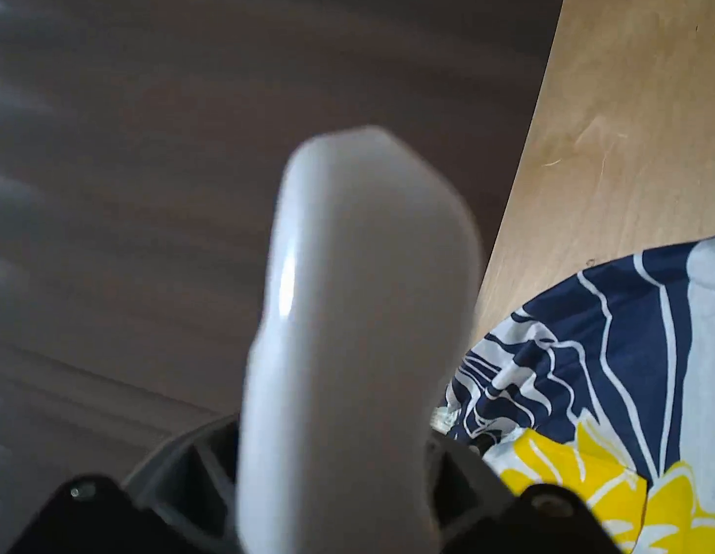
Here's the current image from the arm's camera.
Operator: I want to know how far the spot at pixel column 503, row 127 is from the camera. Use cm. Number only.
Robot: 101.5
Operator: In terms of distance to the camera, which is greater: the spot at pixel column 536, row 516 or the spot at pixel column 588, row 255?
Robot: spot at pixel column 588, row 255
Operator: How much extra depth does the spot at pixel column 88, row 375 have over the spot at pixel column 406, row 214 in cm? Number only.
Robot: 112.6
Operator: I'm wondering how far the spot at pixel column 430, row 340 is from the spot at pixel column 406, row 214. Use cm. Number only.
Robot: 2.0
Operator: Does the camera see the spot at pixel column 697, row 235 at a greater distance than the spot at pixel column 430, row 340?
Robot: Yes
